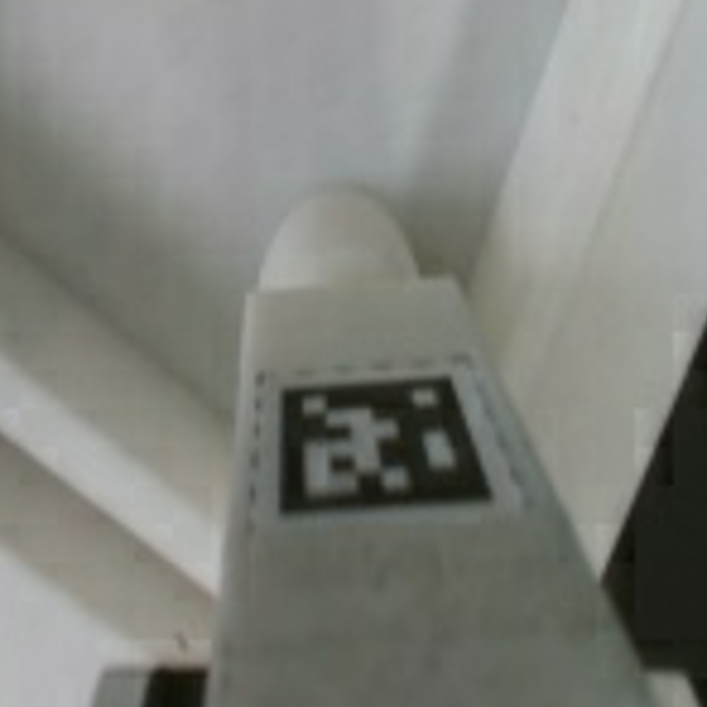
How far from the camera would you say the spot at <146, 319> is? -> 14.4 cm
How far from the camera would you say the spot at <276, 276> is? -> 13.6 cm
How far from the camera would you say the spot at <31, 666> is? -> 12.7 cm
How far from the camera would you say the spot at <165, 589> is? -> 13.1 cm
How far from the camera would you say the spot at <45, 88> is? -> 13.4 cm
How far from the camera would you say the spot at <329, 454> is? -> 8.1 cm
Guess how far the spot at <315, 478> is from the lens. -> 7.8 cm
